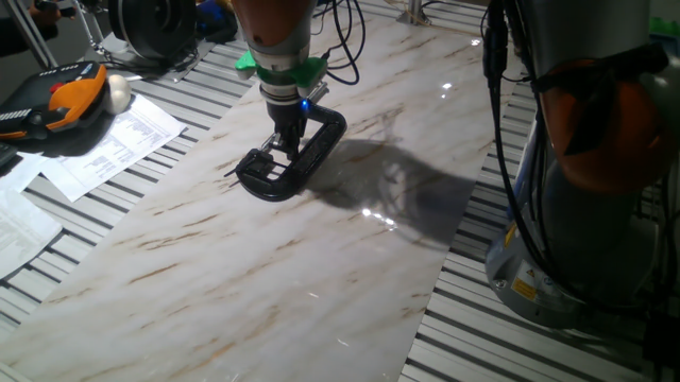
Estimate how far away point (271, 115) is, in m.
0.888
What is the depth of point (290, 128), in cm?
91.8
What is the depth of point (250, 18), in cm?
71.6
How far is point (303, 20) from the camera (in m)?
0.740
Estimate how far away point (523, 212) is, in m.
0.718
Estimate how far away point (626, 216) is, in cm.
64.8
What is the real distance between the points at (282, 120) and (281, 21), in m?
0.209
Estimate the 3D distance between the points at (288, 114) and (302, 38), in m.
0.152
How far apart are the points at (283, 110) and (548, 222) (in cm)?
47.3
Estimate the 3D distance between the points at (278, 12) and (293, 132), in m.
0.273
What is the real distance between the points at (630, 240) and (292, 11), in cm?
56.7
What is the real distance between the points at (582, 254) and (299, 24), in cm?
52.1
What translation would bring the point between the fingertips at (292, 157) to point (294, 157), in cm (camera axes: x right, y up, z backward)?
0.6, -0.1, 1.9
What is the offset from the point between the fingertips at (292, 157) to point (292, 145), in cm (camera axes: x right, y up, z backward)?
0.5, 1.9, 5.0
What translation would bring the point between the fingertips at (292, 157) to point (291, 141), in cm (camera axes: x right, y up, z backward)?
0.4, 2.6, 6.4
